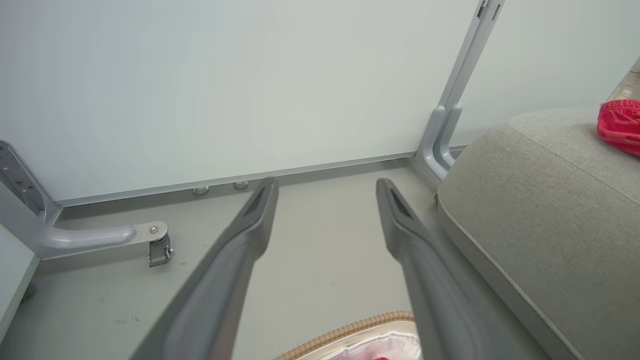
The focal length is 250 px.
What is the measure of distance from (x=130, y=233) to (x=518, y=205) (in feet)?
2.251

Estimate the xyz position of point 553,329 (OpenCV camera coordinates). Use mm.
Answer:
(366, 253, 362)

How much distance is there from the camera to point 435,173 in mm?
736

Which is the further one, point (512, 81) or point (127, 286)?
point (512, 81)

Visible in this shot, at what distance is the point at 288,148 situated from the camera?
0.605 meters

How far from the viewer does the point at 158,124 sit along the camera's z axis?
1.505ft

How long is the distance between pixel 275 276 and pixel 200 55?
0.441 m

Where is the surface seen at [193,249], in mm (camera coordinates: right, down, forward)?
(-278, 171, 521)

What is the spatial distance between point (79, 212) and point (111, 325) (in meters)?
0.313

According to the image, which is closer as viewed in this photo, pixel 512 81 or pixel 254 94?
pixel 254 94

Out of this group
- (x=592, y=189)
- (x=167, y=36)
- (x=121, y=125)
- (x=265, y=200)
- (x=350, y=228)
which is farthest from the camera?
(x=350, y=228)

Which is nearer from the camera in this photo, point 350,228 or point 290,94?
point 290,94

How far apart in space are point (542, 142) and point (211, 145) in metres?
0.615

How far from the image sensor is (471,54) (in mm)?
628

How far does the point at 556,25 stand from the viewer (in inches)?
25.97

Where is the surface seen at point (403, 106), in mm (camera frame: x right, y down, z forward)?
(219, -172, 651)

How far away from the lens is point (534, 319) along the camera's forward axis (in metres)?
0.399

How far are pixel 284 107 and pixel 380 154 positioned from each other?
342 millimetres

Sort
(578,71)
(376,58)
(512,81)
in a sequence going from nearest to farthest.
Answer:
(376,58) → (512,81) → (578,71)

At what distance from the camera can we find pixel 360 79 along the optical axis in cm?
55.5

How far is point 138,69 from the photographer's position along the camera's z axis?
0.393 m

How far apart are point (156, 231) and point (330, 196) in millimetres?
419

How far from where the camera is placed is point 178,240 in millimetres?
534
